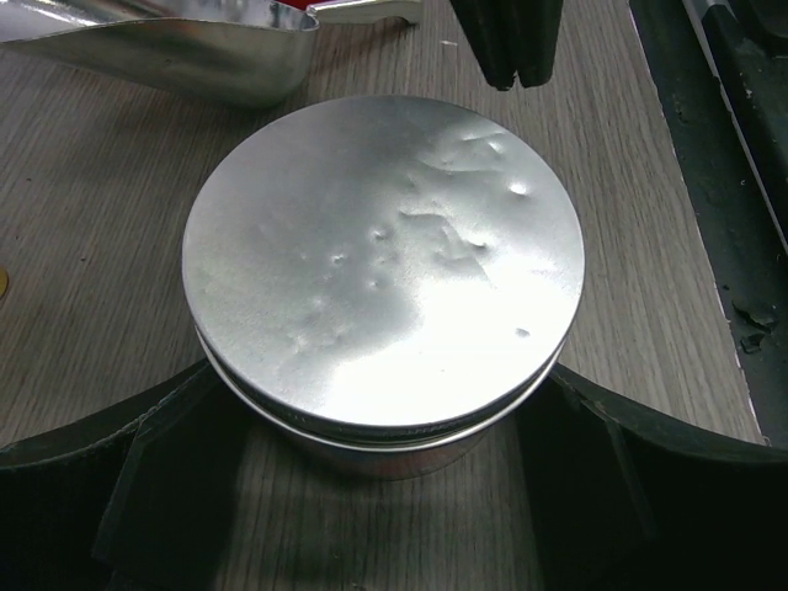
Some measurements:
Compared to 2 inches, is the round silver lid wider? yes
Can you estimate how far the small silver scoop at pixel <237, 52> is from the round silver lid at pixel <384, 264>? 4.9 inches
